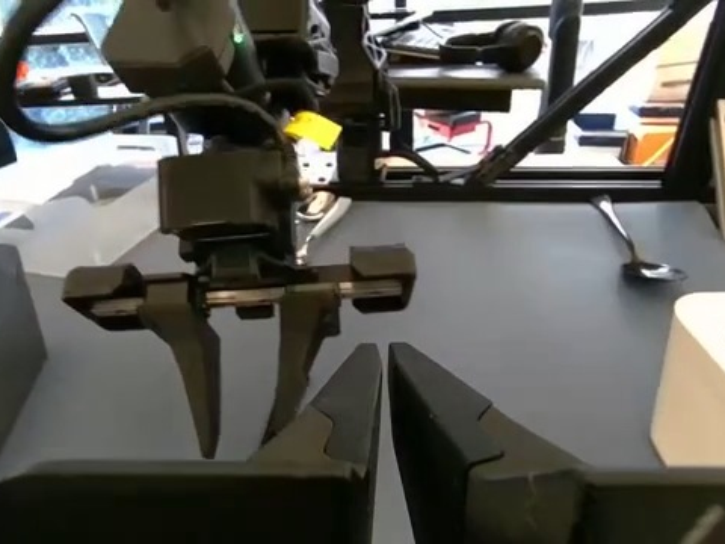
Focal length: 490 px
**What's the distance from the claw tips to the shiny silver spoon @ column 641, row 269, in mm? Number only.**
382

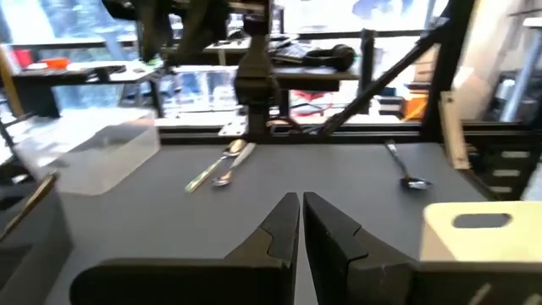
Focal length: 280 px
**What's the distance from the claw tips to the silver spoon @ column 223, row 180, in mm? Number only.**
353

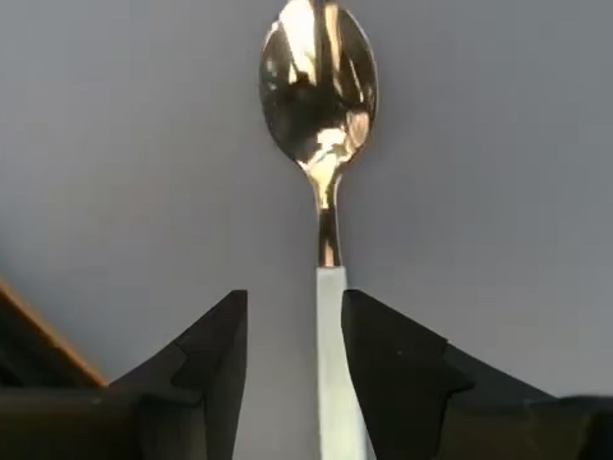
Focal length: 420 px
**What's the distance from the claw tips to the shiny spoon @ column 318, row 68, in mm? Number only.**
60

